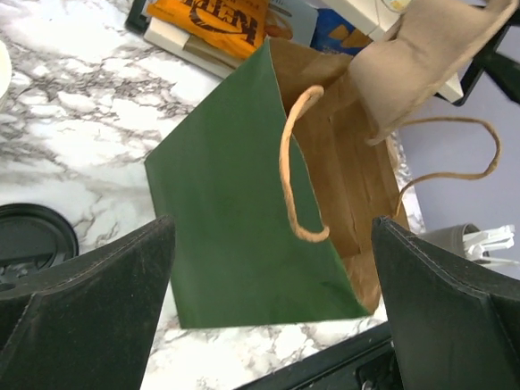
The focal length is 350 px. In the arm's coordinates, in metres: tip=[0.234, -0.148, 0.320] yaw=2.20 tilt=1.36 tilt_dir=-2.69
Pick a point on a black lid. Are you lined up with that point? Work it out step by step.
Black lid: pixel (38, 238)
Spot straight below the gripper: (95, 290)
Gap right in the image ≈ -0.063 m
Gap up in the image ≈ 0.040 m
Image right, in the arm's axes = (cos(yaw), sin(yaw)) = (cos(2.20), sin(2.20)) = (-0.589, 0.808)
Image up, in the arm's axes = (-sin(yaw), cos(yaw)) = (-0.808, -0.589)
Move = gap right · image right + gap up · image up = -0.063 · (-0.589, 0.808) + 0.040 · (-0.808, -0.589) = (0.005, -0.074) m
Target = tip + move = (0.234, -0.148) + (0.005, -0.074) = (0.239, -0.222) m
Length of the move = √(0.005² + (-0.074)²) = 0.074 m
Lined up (within 0.02 m)? 0.074 ≥ 0.02, so no
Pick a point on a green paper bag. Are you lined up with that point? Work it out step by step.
Green paper bag: pixel (245, 273)
Spot straight below the gripper: (95, 290)
Gap right in the image ≈ 0.082 m
Gap up in the image ≈ 0.007 m
Image right, in the arm's axes = (cos(yaw), sin(yaw)) = (cos(2.20), sin(2.20)) = (-0.589, 0.808)
Image up, in the arm's axes = (-sin(yaw), cos(yaw)) = (-0.808, -0.589)
Move = gap right · image right + gap up · image up = 0.082 · (-0.589, 0.808) + 0.007 · (-0.808, -0.589) = (-0.054, 0.062) m
Target = tip + move = (0.234, -0.148) + (-0.054, 0.062) = (0.180, -0.086) m
Length of the move = √((-0.054)² + 0.062²) = 0.082 m
Lined up (within 0.02 m)? 0.082 ≥ 0.02, so no
